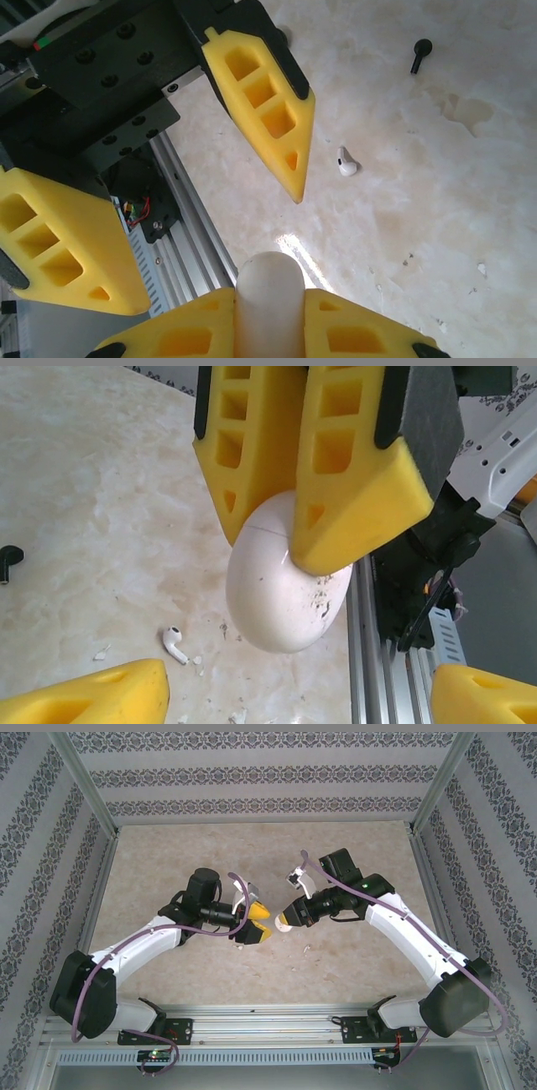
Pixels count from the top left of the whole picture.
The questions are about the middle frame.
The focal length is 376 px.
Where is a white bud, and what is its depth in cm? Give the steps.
Pixel: (173, 644)
Opposite edges: (169, 627), (178, 661)
Size in pixels = √((178 - 169)² + (661 - 627)²) = 35 px
True size ≈ 2.8 cm
Depth = focal length × true size / size in pixels = 376 × 2.8 / 35 = 30.1 cm
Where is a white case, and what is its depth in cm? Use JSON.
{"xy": [285, 598], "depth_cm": 9.6}
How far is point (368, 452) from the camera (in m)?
0.082
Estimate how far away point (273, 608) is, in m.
0.095
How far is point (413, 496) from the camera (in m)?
0.092
